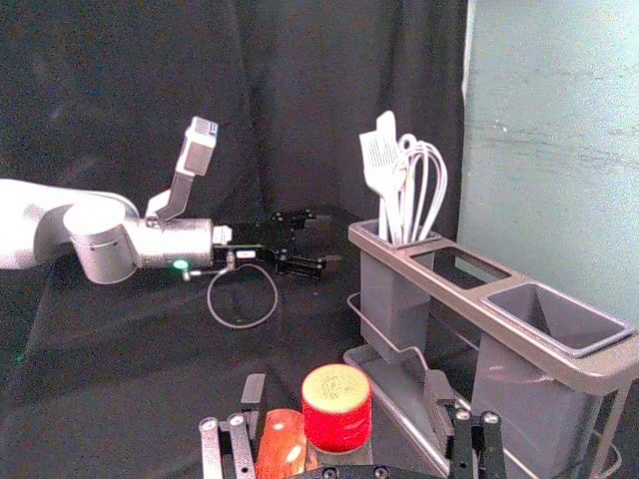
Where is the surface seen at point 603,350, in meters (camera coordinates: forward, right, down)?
(0.193, 0.141, 0.055)

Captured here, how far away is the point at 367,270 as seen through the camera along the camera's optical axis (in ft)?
1.213

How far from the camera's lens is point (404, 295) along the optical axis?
34.2 cm

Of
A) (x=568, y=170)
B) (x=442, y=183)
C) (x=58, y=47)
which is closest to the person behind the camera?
(x=442, y=183)

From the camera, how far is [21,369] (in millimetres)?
432

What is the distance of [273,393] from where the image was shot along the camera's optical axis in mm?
398

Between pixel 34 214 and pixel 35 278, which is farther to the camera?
pixel 35 278

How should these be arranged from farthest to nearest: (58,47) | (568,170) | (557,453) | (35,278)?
(35,278) → (568,170) → (58,47) → (557,453)

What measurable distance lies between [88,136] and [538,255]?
950 mm

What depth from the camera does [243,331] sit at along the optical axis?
0.494 m

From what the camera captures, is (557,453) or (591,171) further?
(591,171)

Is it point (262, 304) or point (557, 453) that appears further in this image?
point (262, 304)

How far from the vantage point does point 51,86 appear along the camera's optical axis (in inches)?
27.57

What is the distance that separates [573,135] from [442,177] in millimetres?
576

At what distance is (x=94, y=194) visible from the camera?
0.454m

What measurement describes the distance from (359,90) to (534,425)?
0.803 meters

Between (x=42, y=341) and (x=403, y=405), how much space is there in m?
0.433

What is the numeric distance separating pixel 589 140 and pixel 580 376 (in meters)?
0.681

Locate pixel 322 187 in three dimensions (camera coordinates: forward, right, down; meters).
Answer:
(0.968, 0.010, -0.131)

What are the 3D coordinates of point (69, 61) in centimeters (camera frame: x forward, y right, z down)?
(69.3, -44.4, -31.9)

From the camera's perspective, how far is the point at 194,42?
730 mm

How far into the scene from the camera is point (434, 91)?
0.901 meters

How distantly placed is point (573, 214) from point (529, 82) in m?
0.275
